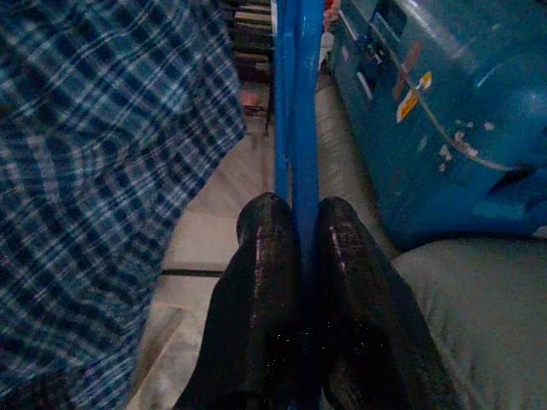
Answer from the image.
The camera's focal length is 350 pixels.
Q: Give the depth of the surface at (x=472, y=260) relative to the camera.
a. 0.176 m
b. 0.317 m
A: b. 0.317 m
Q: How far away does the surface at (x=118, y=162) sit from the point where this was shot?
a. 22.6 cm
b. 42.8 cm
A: a. 22.6 cm
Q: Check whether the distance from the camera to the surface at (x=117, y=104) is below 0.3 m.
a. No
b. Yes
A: b. Yes
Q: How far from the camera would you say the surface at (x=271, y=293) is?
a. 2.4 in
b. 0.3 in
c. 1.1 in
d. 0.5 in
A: a. 2.4 in
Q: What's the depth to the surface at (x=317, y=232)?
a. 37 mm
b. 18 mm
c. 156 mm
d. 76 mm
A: d. 76 mm
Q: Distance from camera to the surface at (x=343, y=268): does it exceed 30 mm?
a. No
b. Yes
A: b. Yes
